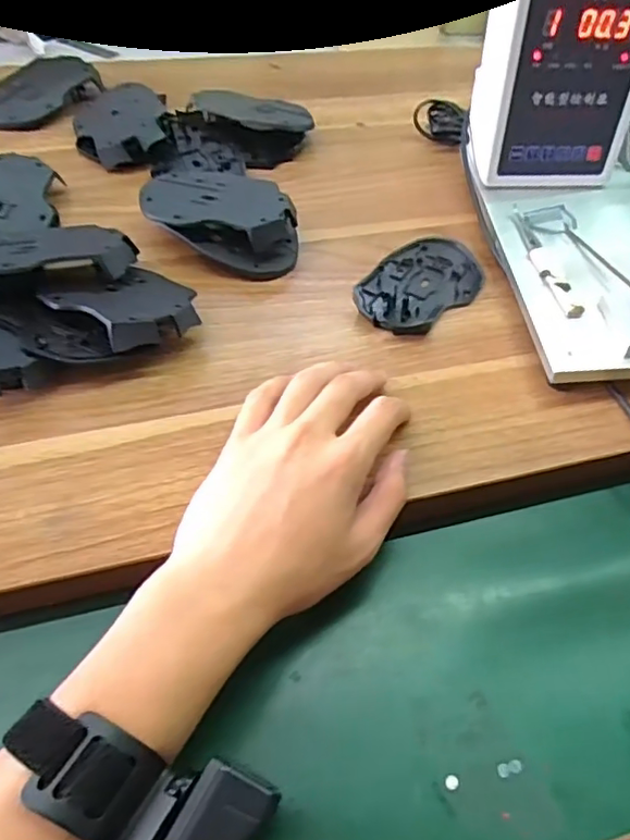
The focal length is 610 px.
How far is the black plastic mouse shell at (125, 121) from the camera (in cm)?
52.8
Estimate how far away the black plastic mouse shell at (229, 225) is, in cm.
46.1
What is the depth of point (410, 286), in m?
0.448
